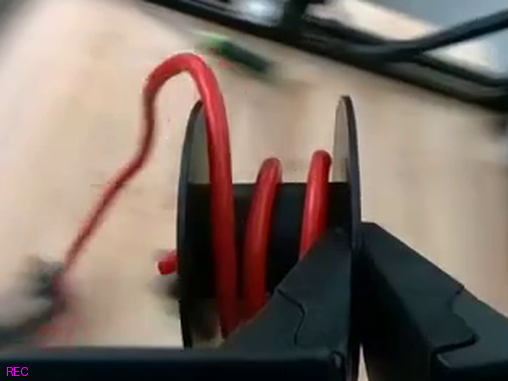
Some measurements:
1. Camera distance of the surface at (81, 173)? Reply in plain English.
The distance from the camera to the surface at (81, 173) is 58.6 centimeters.
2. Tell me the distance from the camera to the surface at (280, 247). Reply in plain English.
The surface at (280, 247) is at a depth of 12.0 centimeters.
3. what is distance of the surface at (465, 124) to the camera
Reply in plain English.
The surface at (465, 124) is at a depth of 76.9 centimeters.
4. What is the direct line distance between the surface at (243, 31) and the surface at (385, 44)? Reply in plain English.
Going straight from the surface at (243, 31) to the surface at (385, 44) covers 21.5 centimeters.
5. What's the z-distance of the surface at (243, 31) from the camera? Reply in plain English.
Measured from the camera, the surface at (243, 31) is 76.6 centimeters away.
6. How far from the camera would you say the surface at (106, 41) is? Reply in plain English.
In camera coordinates, the surface at (106, 41) has a depth of 70.1 centimeters.
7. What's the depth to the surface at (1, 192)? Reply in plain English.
By my estimate, the surface at (1, 192) is 55.5 centimeters from the camera.
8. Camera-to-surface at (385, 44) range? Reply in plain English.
In this image, the depth of the surface at (385, 44) is roughly 77.6 centimeters.
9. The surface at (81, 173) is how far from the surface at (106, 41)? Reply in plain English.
Measured point to point, the surface at (106, 41) and the surface at (81, 173) are 21.3 centimeters apart.
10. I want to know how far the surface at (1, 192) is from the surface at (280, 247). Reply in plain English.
As the crow flies, the surface at (1, 192) to the surface at (280, 247) is 50.8 centimeters.
